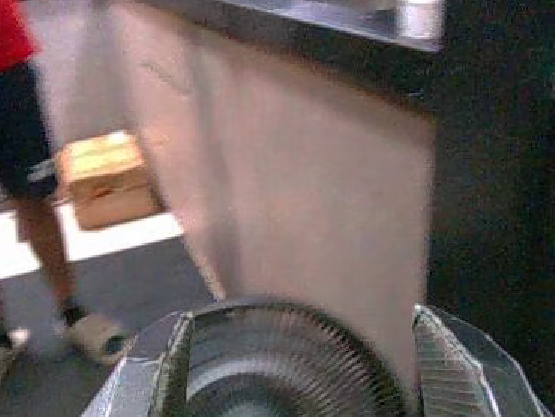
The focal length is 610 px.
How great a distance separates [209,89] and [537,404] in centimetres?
110.2

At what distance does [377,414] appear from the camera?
0.631 metres

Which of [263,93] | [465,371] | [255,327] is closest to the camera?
[465,371]

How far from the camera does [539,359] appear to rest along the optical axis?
1.360 feet

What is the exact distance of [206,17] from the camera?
3.410 feet

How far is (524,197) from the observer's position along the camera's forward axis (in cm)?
39.3

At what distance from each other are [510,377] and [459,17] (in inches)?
14.30

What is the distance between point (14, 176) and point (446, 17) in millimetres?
983

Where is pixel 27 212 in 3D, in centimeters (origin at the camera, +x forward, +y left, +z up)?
(124.7, 52.7, -0.8)

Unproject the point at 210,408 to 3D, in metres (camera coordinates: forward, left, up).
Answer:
(0.582, 0.066, -0.196)

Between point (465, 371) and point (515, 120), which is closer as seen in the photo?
point (465, 371)

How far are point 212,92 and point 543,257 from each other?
82.6 cm

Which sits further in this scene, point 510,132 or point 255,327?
point 255,327

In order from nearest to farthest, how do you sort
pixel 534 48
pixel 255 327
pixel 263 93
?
pixel 534 48 → pixel 255 327 → pixel 263 93

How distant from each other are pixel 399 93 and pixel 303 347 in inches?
10.24

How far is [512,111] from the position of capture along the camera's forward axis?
0.384m

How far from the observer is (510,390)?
0.080m

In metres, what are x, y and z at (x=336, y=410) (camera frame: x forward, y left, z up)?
(0.621, -0.060, -0.208)

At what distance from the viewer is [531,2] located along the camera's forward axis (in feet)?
1.141

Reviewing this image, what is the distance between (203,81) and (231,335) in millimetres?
692

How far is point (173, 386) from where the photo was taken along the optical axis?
8.4cm

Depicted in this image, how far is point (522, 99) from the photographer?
0.373m
